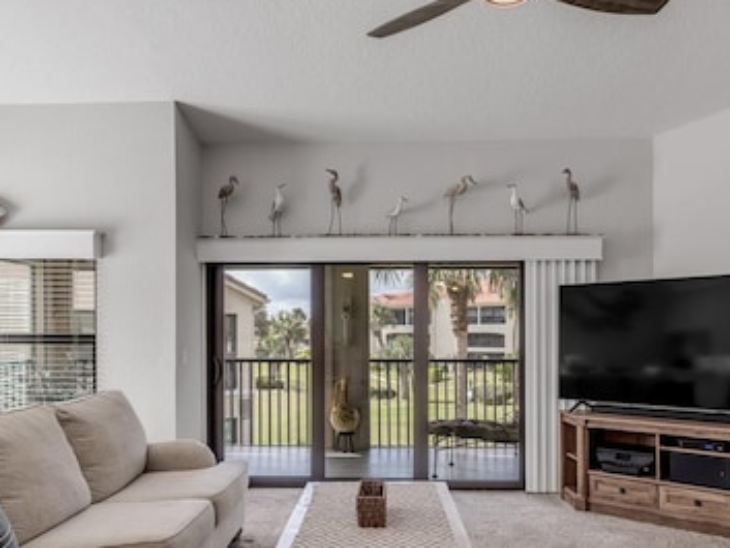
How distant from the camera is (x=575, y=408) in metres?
4.53

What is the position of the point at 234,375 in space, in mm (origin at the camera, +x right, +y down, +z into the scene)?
(-1084, 861, 5087)

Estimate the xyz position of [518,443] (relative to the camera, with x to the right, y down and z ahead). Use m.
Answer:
(1.26, 1.40, 4.84)

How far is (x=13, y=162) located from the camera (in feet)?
15.1

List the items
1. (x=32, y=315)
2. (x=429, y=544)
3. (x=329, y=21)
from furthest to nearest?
(x=32, y=315)
(x=329, y=21)
(x=429, y=544)

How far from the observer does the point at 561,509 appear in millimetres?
4170

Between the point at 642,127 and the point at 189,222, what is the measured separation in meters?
3.57

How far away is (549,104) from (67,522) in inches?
154

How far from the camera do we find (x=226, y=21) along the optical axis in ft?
12.1

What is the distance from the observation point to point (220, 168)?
519 centimetres

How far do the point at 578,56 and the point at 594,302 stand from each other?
5.57ft

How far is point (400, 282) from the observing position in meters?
5.04

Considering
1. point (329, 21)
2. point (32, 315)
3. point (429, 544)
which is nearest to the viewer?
point (429, 544)

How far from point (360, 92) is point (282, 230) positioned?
135 cm

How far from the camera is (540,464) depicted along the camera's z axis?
469cm

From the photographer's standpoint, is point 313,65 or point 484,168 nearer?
point 313,65

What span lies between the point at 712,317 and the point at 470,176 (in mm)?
2090

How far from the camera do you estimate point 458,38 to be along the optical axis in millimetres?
3728

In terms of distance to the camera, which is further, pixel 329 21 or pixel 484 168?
pixel 484 168

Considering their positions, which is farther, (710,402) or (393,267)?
(393,267)

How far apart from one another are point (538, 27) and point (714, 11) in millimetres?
947

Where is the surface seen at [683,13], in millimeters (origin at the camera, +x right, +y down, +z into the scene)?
(1771, -1431, 3450)

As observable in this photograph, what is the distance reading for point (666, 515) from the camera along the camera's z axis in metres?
3.78
